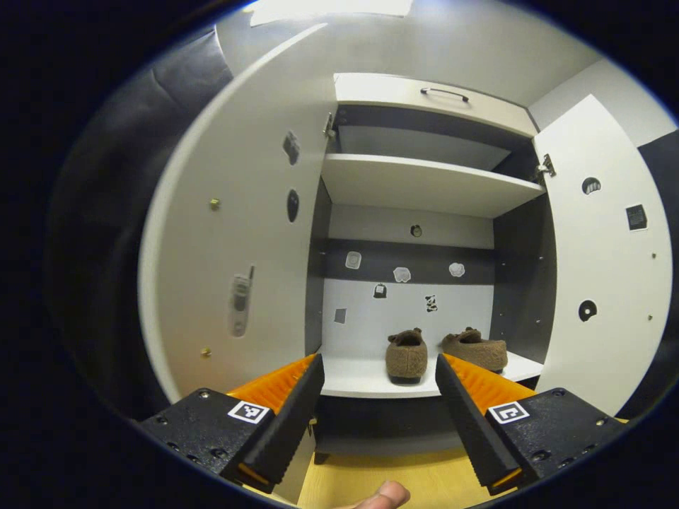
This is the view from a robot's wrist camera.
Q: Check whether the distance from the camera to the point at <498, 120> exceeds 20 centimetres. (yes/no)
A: Yes
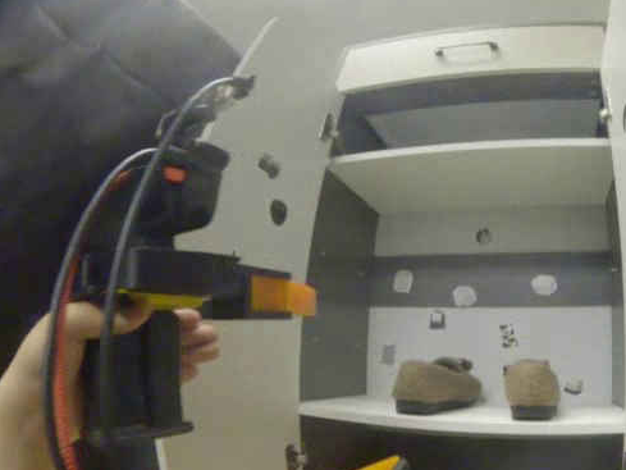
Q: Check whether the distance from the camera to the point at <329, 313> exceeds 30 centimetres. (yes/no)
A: Yes
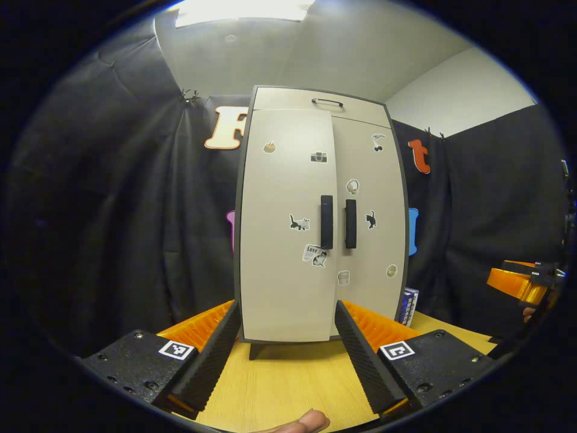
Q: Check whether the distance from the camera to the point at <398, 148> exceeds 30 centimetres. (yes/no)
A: Yes
